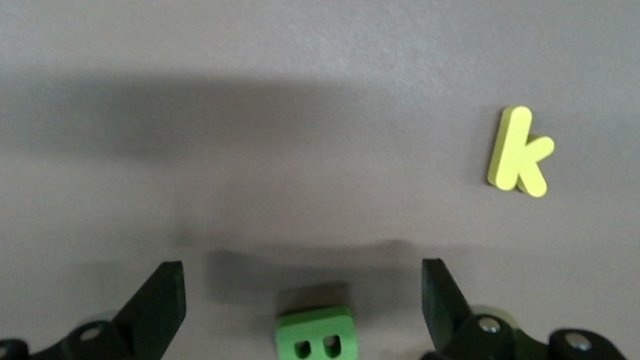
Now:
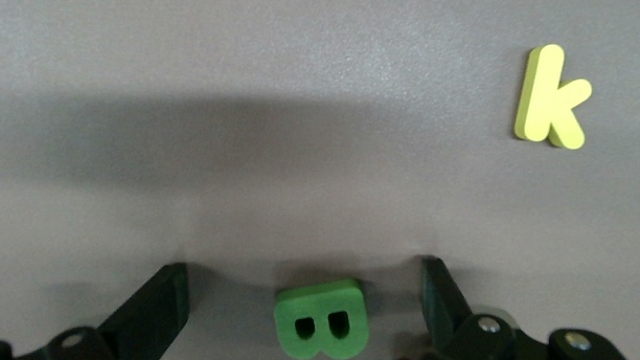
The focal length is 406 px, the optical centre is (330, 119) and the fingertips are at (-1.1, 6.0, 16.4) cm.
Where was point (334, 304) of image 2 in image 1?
[328, 328]
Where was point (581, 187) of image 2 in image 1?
[543, 227]
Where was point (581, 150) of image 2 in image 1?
[544, 197]
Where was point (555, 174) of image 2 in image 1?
[522, 216]
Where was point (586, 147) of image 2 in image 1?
[547, 194]
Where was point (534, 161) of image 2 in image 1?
[504, 204]
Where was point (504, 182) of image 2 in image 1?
[478, 221]
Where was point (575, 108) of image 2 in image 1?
[540, 161]
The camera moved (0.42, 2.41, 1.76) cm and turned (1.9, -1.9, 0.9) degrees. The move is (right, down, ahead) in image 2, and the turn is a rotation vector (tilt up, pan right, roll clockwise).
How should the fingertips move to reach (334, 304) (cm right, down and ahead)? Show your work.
Match in image 1: (328, 328)
Lens distortion: small
Without the rotation = (328, 328) rotated by (-1.9, 1.9, -0.9) degrees = (345, 345)
Disparity in y = 345 - 304 = 41 px
Pixels from centre = 345 - 119 = 226 px
Depth = (focal length · move down - pixels from centre · move ahead) / disparity = (406 · 2.41 - 226 · 1.76) / 41 = (978.46 - 397.76) / 41 = 580.7 / 41 = 14.2 cm
Right of the camera = (x - centre x) · depth / focal length = (334 - 330) · 14.2 / 406 = 0.1 cm
Down from the camera = (y - centre y) · depth / focal length = (304 - 119) · 14.2 / 406 = 6.5 cm
From the fingertips = (right, down, depth) - fingertips = (0.1, 6.5, 14.2) - (-1.1, 6.0, 16.4) = (1.2, 0.5, -2.2) cm
Between the fingers? yes
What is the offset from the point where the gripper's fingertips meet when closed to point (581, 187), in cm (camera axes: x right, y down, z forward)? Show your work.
Match in image 1: (543, 227)
Lens distortion: small
Without the rotation = (543, 227) rotated by (-1.9, 1.9, -0.9) degrees = (564, 240)
Disparity in y = 240 - 187 = 53 px
Pixels from centre = 240 - 119 = 121 px
Depth = (focal length · move down - pixels from centre · move ahead) / disparity = (406 · 2.41 - 121 · 1.76) / 53 = (978.46 - 212.96) / 53 = 765.5 / 53 = 14.4 cm
Right of the camera = (x - centre x) · depth / focal length = (581 - 330) · 14.4 / 406 = 8.9 cm
Down from the camera = (y - centre y) · depth / focal length = (187 - 119) · 14.4 / 406 = 2.4 cm
From the fingertips = (right, down, depth) - fingertips = (8.9, 2.4, 14.4) - (-1.1, 6.0, 16.4) = (10.0, -3.6, -2.0) cm
Between the fingers? no
